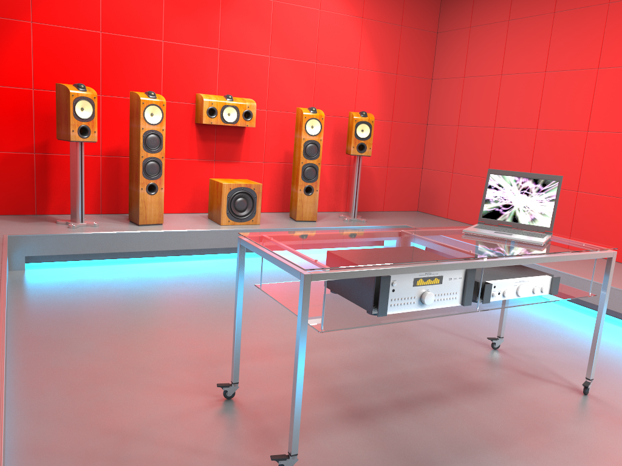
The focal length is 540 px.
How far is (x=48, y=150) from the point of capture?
4355 mm

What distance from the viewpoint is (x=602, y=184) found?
4.33 metres

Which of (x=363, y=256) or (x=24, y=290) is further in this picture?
(x=24, y=290)

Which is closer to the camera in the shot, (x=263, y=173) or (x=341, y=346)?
(x=341, y=346)

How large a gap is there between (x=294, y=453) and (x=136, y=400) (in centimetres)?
76

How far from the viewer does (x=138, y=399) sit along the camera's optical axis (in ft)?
7.01

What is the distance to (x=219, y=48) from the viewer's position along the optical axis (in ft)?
15.9

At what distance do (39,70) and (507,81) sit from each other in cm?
411

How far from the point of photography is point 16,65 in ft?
13.6

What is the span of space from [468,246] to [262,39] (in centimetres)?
360

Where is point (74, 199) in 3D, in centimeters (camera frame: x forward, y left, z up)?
(409, 180, 25)

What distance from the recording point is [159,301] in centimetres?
330

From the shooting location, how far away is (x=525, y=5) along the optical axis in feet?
16.2

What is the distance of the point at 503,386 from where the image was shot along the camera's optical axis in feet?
8.16

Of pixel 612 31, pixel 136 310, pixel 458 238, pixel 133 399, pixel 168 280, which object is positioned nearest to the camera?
pixel 133 399

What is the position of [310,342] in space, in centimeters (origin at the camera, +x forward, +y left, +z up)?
(284, 0, -58)

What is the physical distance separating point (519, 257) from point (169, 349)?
1.66 meters

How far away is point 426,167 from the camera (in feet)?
20.3

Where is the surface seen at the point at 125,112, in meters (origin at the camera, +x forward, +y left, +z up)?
(4.58, 1.58, 1.02)

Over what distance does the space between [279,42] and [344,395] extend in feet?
12.4

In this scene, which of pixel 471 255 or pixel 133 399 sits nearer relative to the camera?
pixel 471 255

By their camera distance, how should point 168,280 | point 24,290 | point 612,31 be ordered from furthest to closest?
point 612,31, point 168,280, point 24,290

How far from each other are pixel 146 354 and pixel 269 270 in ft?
5.64
